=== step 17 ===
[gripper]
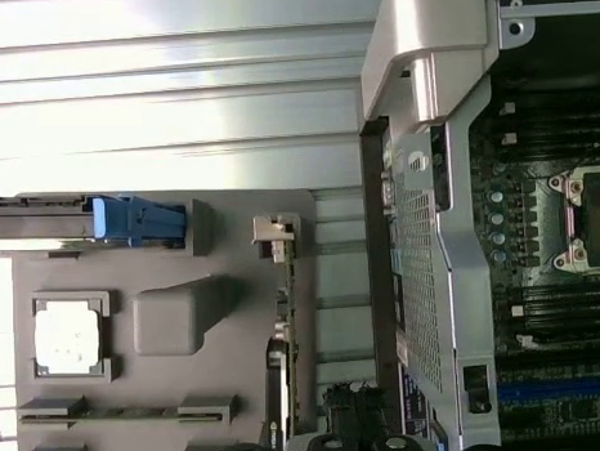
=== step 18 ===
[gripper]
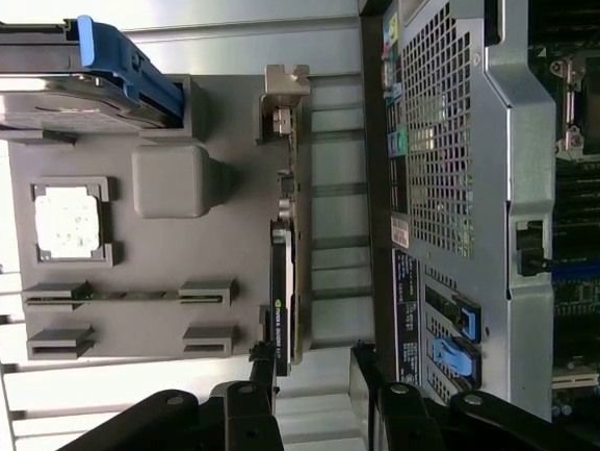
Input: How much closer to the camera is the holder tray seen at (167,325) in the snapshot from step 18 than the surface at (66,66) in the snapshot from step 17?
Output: 7.6 centimeters
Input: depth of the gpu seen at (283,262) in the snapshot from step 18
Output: roughly 23.2 centimeters
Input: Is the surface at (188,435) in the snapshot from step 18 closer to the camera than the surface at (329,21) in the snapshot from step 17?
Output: yes
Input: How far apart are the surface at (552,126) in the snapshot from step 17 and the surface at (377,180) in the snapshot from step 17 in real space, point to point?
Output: roughly 12.6 centimeters
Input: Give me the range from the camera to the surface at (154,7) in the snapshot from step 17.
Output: roughly 38.2 centimeters
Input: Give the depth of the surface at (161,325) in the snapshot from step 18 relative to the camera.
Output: roughly 30.8 centimeters
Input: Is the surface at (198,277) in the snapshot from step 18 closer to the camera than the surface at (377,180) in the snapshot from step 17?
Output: yes
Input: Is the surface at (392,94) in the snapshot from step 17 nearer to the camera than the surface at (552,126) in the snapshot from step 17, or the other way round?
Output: the surface at (392,94) in the snapshot from step 17
